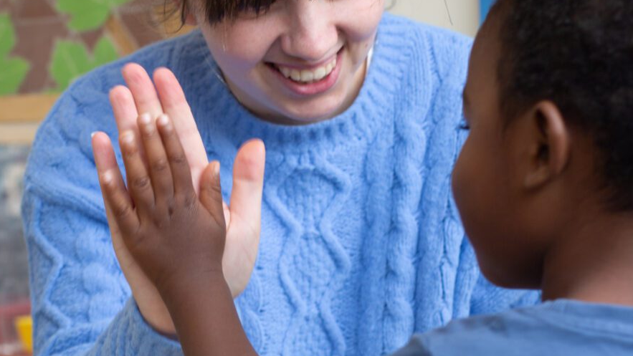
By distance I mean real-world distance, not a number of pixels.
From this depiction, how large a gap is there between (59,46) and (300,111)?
50.7 inches

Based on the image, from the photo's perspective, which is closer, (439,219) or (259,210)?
(259,210)

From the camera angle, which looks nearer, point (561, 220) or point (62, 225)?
point (561, 220)

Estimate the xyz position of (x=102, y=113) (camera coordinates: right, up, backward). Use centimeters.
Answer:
(-21, 6, -108)

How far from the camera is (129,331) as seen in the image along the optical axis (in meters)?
0.81

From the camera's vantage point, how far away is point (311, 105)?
101 centimetres

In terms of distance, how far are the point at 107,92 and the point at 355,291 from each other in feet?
1.03

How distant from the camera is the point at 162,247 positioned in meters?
0.75

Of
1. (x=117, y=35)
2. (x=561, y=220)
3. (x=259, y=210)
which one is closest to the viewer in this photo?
(x=561, y=220)

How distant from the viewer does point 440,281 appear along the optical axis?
1061mm

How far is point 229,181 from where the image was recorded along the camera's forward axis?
1068 mm

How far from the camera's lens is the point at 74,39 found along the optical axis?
2187 millimetres

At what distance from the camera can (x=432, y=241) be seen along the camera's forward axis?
1.07 metres

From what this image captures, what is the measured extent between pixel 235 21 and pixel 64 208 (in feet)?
0.79

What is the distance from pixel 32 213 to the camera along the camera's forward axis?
3.45 ft

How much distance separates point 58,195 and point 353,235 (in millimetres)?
281

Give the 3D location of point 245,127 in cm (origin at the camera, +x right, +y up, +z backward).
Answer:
(-7, 5, -109)

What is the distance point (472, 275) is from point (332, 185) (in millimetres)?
157

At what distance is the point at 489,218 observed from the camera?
29.8 inches

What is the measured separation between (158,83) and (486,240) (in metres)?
0.25

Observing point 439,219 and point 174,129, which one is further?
point 439,219

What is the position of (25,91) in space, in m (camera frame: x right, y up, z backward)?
(-0.58, 0.17, -2.22)

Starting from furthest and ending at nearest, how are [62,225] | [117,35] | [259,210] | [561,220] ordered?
[117,35], [62,225], [259,210], [561,220]
